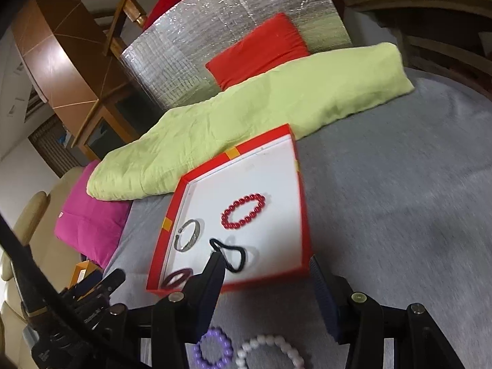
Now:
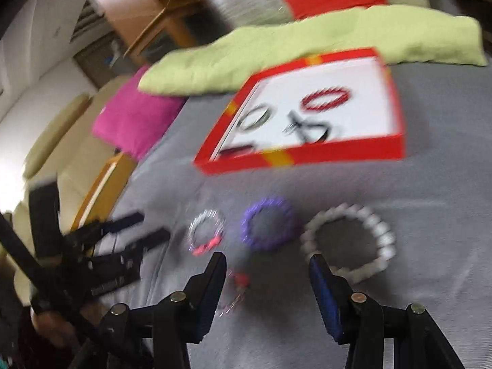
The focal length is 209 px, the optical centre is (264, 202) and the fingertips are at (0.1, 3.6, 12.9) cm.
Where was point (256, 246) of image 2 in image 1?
out of view
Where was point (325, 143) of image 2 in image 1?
[242, 279]
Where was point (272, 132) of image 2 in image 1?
[202, 255]
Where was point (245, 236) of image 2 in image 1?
[197, 360]
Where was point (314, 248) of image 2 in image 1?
out of view
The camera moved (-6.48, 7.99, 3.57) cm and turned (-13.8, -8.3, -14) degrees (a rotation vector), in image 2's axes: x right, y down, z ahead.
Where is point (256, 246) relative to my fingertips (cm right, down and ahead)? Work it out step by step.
Same point in image 1: out of view, so can't triangulate
Depth by eye: about 17.5 cm
Right of the camera = (x - centre x) * depth / focal length = (256 - 264) * 17.5 / 209 = -0.7 cm
Down from the camera = (y - centre y) * depth / focal length = (246 - 202) * 17.5 / 209 = 3.7 cm
From the fingertips = (right, down, depth) - fingertips = (-0.7, 3.7, 17.5) - (0.1, 3.6, 12.9) = (-0.8, 0.1, 4.6) cm
Between the fingers? no
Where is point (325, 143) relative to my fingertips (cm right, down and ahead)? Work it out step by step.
Same point in image 1: (242, 279)
Lens distortion: too large to triangulate
Depth by eye: about 17.4 cm
Right of the camera: about 5.3 cm
Down from the camera: about -5.2 cm
From the fingertips = (right, down, depth) - fingertips = (5.3, -5.2, 17.4) - (0.1, 3.6, 12.9) = (5.2, -8.8, 4.5) cm
Between the fingers? no
